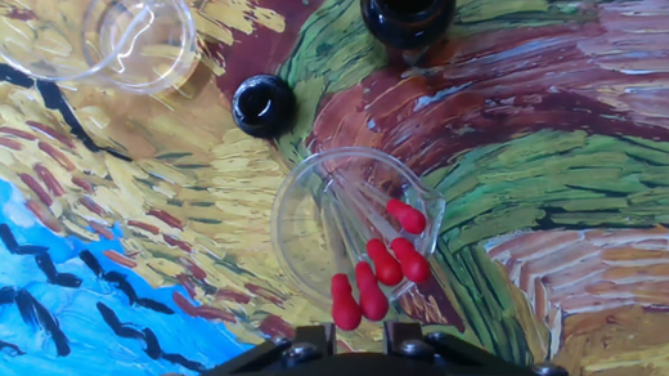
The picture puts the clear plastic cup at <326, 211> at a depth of 41 cm.
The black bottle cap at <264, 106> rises 2 cm from the table.
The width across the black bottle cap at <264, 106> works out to 4 cm.
